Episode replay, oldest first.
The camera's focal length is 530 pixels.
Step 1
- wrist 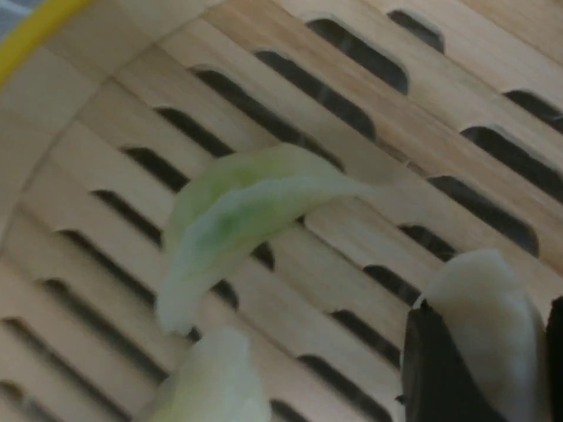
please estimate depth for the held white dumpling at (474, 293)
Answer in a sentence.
It's about 11.7 cm away.
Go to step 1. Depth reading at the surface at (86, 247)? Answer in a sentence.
That's 14.5 cm.
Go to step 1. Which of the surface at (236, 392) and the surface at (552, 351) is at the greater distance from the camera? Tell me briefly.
Looks like the surface at (236, 392).
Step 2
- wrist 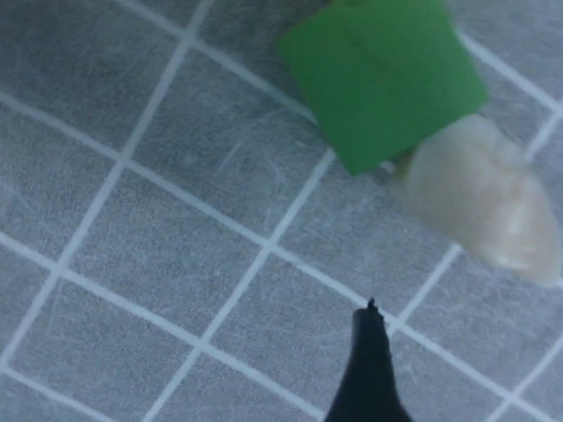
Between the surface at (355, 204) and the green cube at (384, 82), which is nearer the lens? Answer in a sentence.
The green cube at (384, 82) is nearer.
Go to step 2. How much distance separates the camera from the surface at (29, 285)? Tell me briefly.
Roughly 15.9 cm from the viewpoint.
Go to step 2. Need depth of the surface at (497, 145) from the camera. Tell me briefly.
Looks like 14.0 cm.
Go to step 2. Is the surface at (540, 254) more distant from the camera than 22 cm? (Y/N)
N
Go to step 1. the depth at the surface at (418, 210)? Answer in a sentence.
I'd estimate 13.8 cm.
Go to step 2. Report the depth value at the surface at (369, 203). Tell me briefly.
Looks like 15.7 cm.
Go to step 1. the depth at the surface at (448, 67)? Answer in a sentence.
The depth is 14.0 cm.
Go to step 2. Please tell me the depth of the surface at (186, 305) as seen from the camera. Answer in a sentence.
The surface at (186, 305) sits about 16.3 cm away.
